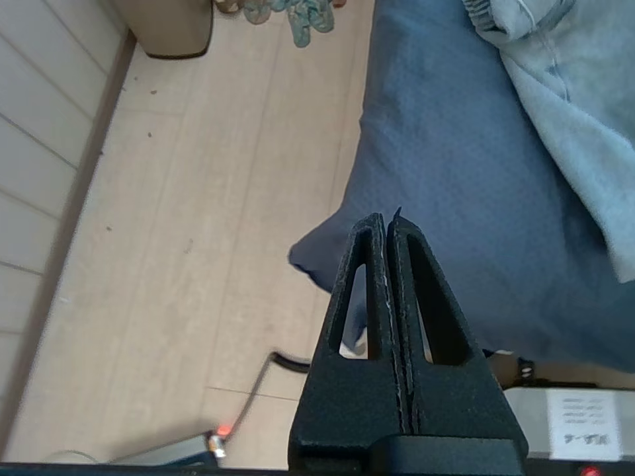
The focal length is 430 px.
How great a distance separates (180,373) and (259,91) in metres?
0.809

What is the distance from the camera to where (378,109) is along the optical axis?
0.439 m

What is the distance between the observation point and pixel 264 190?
118.2 cm

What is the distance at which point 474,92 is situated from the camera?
1.332 feet

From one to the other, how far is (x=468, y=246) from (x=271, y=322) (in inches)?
30.23

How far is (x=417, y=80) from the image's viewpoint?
1.395 feet

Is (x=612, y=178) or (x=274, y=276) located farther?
(x=274, y=276)

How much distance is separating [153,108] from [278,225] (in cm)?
54.2

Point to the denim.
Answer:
[618, 133]

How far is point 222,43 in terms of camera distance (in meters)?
1.347

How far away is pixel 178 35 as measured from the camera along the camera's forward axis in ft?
4.187

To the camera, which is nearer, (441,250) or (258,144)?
(441,250)

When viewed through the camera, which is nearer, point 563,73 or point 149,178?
point 563,73

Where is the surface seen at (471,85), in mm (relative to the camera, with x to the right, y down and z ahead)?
(150, -149, 409)

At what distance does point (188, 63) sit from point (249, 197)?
0.500m

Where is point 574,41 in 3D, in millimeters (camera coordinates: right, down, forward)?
(225, -172, 358)

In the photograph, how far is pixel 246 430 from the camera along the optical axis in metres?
0.990

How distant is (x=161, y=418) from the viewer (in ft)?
3.399
